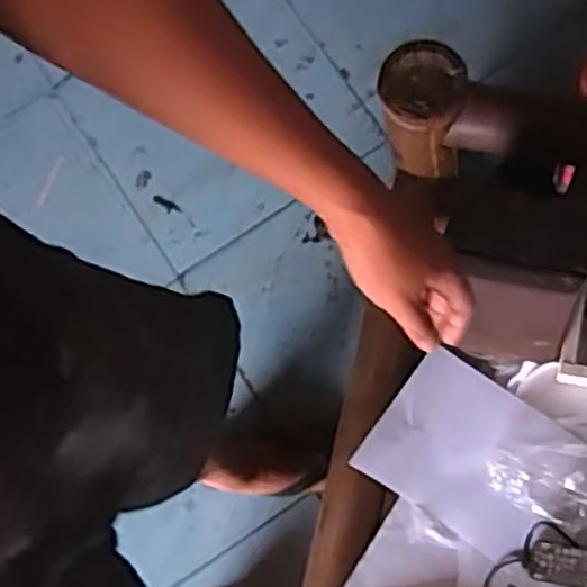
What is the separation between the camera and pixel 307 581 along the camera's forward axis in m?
0.866

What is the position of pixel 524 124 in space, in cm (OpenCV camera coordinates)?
(23.5, -17.1, 84.0)

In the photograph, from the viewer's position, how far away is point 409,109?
825mm

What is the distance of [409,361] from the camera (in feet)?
2.957

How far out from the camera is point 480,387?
2.892 feet

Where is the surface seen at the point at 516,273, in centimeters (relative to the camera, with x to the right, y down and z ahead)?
(19.4, -1.7, 71.1)

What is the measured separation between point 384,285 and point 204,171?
899mm

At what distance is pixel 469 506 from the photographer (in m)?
0.853

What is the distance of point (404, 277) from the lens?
20.68 inches

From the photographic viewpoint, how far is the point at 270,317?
1.323 metres

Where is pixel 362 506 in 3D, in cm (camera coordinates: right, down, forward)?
(7.4, 22.8, 88.1)

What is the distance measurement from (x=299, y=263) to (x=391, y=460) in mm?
516

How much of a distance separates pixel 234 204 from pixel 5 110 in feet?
1.407

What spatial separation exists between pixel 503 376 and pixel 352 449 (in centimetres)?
18.1

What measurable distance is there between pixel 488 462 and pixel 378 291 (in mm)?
400

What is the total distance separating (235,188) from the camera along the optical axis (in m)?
1.369

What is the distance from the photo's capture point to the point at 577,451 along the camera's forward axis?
0.838 metres
